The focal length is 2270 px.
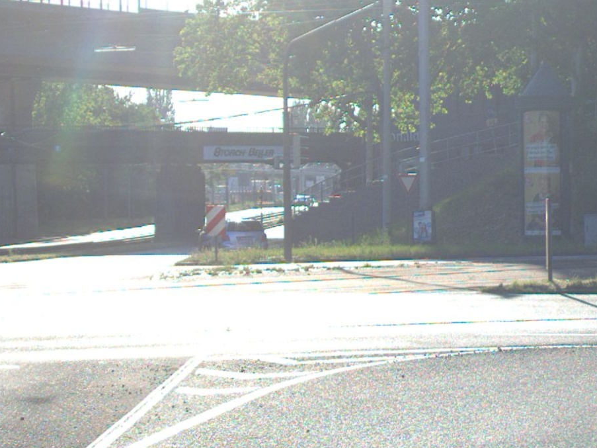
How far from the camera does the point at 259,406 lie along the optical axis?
15.8 m

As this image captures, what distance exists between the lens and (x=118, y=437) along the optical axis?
1396 centimetres

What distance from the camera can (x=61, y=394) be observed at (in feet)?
55.8

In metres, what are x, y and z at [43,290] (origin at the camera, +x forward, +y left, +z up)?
(32.84, 3.65, -0.96)

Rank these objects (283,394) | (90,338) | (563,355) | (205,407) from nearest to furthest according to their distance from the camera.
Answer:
1. (205,407)
2. (283,394)
3. (563,355)
4. (90,338)

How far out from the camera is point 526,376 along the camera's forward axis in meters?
18.4

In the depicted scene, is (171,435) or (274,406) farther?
(274,406)

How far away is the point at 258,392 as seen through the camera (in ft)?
55.5

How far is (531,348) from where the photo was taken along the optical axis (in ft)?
68.6

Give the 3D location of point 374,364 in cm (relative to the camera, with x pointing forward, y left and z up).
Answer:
(1956, -65, -120)

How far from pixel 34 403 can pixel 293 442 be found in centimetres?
329

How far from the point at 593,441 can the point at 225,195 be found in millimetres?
43962

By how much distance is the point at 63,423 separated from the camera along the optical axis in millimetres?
15073

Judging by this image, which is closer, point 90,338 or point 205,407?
point 205,407

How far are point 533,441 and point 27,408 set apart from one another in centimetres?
407

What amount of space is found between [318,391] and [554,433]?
311cm

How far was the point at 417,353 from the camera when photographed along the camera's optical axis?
67.6 feet

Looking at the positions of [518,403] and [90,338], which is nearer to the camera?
[518,403]

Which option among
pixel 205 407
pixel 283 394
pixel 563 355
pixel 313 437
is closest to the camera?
pixel 313 437

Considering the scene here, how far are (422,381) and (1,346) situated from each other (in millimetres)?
5557

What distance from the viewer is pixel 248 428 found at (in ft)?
47.4

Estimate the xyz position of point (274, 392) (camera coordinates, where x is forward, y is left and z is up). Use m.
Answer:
(16.89, 0.18, -1.24)

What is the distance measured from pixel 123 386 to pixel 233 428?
131 inches
